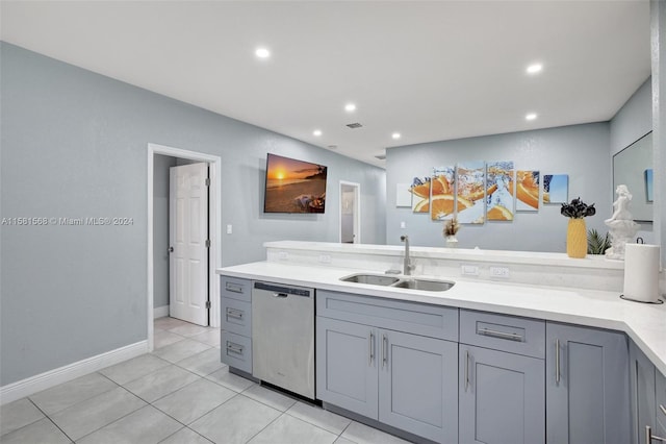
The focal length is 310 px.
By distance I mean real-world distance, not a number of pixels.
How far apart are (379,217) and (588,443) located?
7104mm

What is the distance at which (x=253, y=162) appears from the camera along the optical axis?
4.43m

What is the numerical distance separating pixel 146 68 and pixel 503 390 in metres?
3.52

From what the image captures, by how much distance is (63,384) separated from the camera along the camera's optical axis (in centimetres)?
258

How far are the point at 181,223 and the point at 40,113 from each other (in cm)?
194

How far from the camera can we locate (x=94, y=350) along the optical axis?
2807mm

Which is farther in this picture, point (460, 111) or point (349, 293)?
point (460, 111)

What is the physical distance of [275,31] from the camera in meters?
2.20

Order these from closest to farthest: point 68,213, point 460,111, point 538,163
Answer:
point 68,213 < point 460,111 < point 538,163

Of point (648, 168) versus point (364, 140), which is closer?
point (648, 168)

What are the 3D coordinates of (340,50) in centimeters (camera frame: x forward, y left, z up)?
(244, -6, 134)

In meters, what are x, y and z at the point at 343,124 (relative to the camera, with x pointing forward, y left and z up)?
(4.41, -0.15, 1.37)

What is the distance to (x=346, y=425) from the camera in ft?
6.71

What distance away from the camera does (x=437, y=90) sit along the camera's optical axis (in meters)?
3.19

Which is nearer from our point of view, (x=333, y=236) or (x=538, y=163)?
(x=538, y=163)

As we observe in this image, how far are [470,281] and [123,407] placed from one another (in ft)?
8.71

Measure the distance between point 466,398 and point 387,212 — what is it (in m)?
4.31

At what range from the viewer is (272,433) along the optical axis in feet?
6.47

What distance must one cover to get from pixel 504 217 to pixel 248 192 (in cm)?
383

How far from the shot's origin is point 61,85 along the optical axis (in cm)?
261

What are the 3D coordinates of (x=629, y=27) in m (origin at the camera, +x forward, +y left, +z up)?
(2.14, -2.03, 1.33)

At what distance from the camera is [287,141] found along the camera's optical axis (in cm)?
505

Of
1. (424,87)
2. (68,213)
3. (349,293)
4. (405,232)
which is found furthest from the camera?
(405,232)
